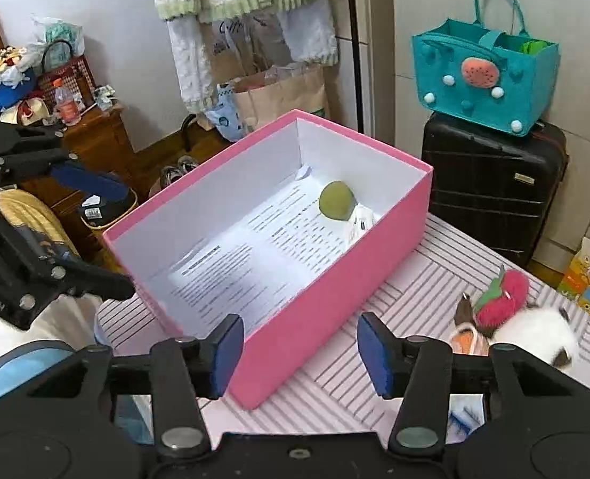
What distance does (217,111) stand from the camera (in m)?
1.497

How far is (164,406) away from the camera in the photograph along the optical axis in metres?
0.067

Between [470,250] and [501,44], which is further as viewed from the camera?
[501,44]

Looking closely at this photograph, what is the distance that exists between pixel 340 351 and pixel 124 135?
48.59 inches

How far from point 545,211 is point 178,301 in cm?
85.2

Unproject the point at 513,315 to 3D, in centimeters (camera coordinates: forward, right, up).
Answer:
(33.0, 20.7, -7.2)

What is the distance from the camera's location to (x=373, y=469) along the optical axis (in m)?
0.049

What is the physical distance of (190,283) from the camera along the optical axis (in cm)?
45.6

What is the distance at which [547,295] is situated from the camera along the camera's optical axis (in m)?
0.384

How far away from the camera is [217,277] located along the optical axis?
459mm

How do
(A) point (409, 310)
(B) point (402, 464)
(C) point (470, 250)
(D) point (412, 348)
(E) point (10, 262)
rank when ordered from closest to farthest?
(B) point (402, 464) < (D) point (412, 348) < (E) point (10, 262) < (A) point (409, 310) < (C) point (470, 250)

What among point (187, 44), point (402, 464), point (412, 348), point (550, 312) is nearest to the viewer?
point (402, 464)

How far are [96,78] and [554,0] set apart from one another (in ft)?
5.399

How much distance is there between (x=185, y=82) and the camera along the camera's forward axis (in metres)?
1.164

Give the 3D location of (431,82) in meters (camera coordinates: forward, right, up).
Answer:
(0.853, 0.325, 0.374)

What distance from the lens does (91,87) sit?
4.211 ft

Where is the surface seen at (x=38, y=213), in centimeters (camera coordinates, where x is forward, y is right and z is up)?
(109.3, -83.4, 8.1)

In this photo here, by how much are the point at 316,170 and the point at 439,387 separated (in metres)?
0.478

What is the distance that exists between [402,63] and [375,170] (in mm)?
805

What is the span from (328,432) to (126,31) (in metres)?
1.666

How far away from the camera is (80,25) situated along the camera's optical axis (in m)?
1.249

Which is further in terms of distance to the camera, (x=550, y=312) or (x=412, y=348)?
(x=550, y=312)

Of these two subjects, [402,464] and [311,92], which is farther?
[311,92]
